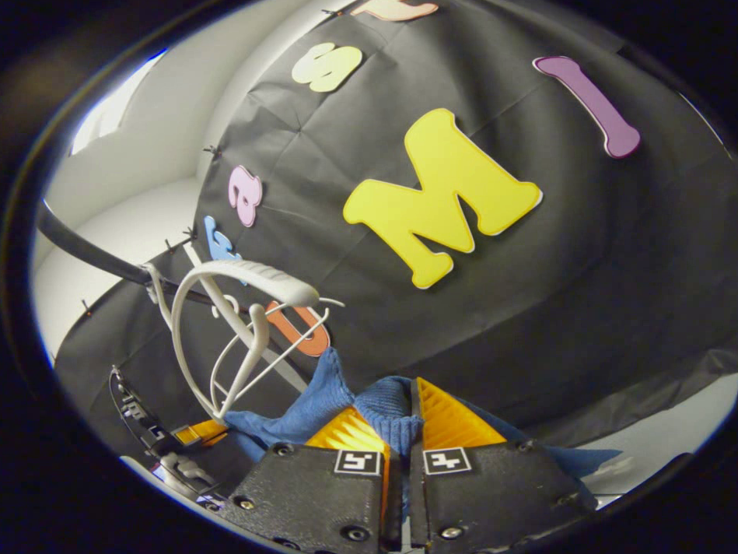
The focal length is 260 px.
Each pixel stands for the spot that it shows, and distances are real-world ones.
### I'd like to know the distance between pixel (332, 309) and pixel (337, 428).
Looks like 24.6 inches.

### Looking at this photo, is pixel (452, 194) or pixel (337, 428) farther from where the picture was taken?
Pixel (452, 194).

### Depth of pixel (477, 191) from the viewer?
It's roughly 15.5 inches from the lens.

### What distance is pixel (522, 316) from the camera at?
I'd say 17.5 inches.

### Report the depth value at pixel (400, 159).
The camera is 17.9 inches from pixel (400, 159).

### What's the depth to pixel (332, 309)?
That's 27.8 inches.

